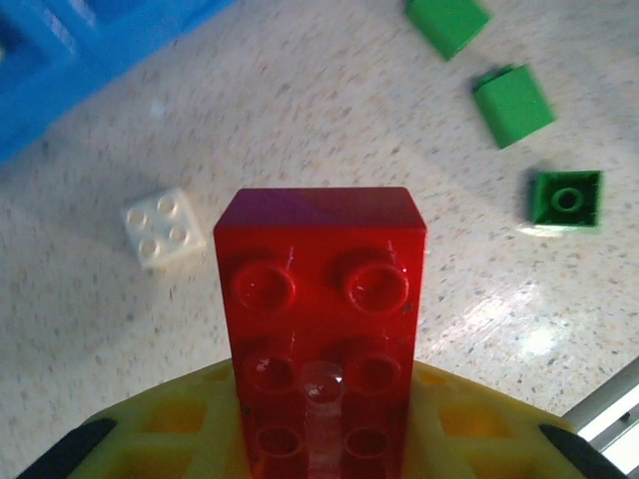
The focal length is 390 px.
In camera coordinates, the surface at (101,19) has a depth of 16.2 cm.
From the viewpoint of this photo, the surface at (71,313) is 20.8 cm away.
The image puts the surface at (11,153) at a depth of 18.8 cm.
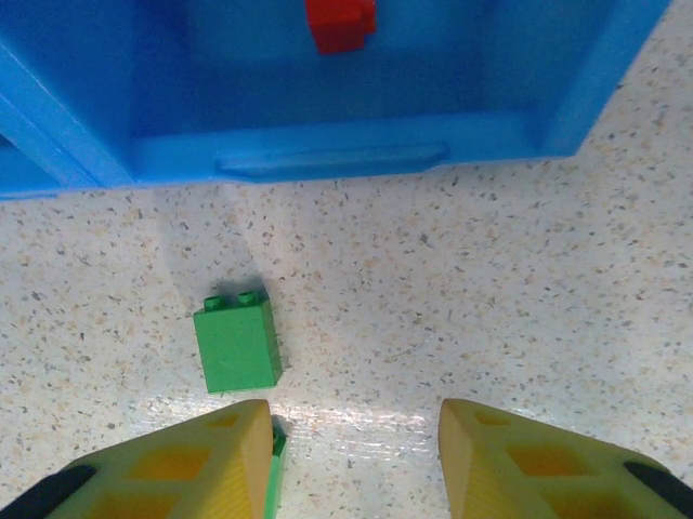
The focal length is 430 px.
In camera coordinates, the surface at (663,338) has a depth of 18.8 cm.
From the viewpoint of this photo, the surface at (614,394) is 19.3 cm away.
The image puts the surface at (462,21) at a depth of 17.3 cm.
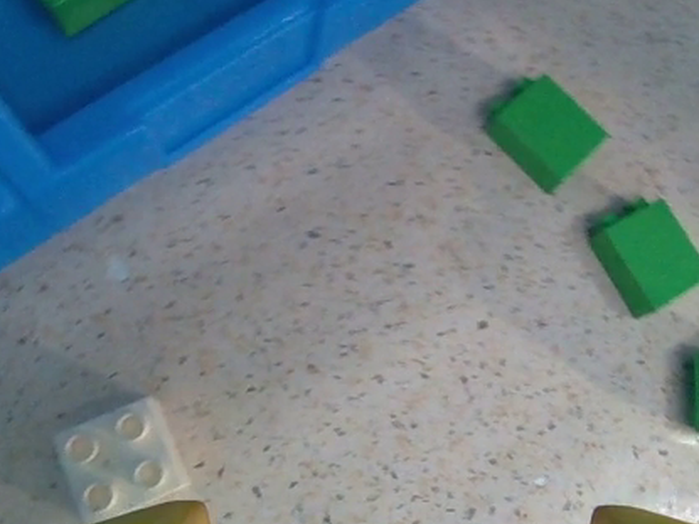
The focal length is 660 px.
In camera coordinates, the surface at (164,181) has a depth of 25.6 cm.
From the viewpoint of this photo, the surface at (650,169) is 28.1 cm away.
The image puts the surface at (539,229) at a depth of 26.7 cm.
